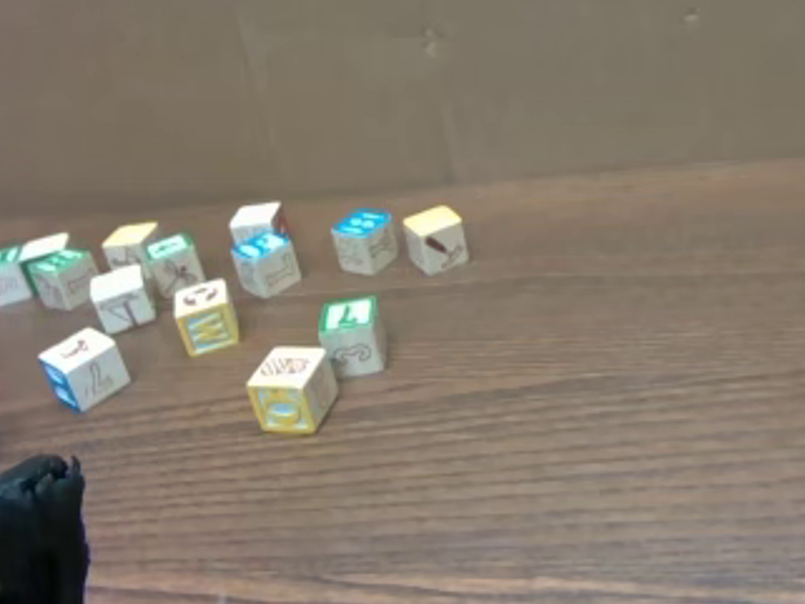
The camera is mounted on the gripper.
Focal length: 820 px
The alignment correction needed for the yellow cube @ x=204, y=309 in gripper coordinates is 180 millimeters left and 179 millimeters down.
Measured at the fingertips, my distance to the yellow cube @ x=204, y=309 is 416 millimeters.
